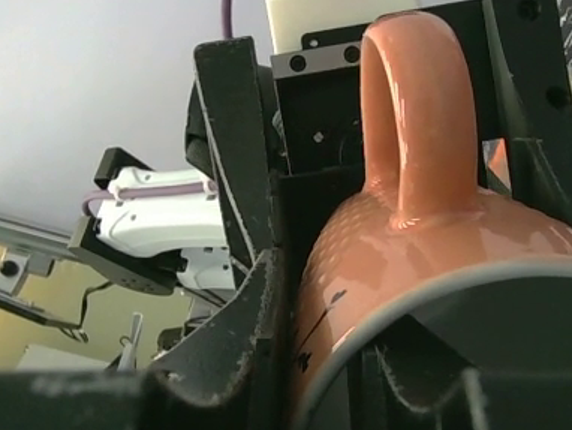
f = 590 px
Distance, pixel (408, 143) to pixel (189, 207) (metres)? 0.35 meters
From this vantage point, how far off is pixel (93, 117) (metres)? 0.81 meters
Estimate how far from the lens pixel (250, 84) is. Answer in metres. 0.19 meters
